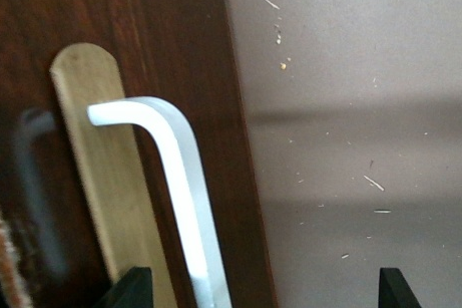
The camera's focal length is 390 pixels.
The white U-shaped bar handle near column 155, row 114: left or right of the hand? left
